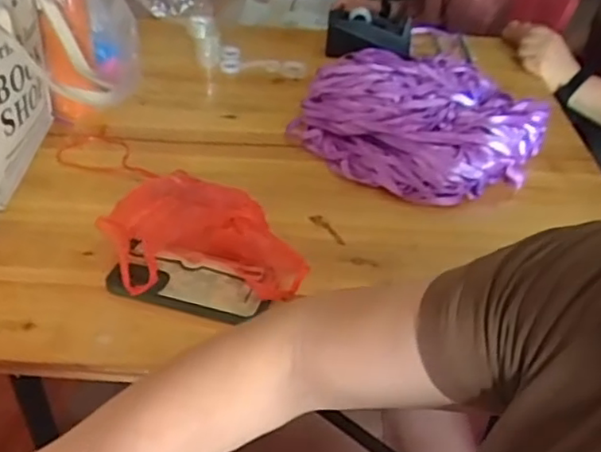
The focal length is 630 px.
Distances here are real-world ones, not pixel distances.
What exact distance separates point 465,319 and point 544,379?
0.051 metres

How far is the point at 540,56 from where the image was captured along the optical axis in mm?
1104

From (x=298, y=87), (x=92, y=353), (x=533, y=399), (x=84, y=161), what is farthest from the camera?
(x=298, y=87)

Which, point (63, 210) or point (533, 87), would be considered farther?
point (533, 87)

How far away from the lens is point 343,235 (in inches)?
28.64

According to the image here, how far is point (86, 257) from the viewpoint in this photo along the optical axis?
2.220 feet

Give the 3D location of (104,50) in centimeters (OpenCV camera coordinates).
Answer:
(-28.8, -25.8, 92.4)

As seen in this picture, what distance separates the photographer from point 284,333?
41.2cm

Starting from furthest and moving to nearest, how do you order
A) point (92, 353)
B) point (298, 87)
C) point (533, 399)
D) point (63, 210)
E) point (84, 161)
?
point (298, 87), point (84, 161), point (63, 210), point (92, 353), point (533, 399)

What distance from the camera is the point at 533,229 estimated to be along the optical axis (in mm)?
780

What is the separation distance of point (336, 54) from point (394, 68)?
0.215 m

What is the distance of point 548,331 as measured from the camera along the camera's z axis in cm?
29.4

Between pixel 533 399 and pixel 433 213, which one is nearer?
pixel 533 399

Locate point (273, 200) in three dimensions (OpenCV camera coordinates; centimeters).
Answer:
(-3.2, -3.1, 76.6)

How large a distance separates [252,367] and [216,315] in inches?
8.68

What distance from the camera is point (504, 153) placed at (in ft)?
2.640

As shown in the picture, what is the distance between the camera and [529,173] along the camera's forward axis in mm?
852

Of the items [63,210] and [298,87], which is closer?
[63,210]

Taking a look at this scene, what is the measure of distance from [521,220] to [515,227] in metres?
0.028

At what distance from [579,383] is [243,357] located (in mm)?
199

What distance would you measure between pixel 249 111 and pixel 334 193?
0.813ft

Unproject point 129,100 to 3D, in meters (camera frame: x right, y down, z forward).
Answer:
(-0.264, -0.193, 0.969)

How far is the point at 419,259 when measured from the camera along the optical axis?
688 mm
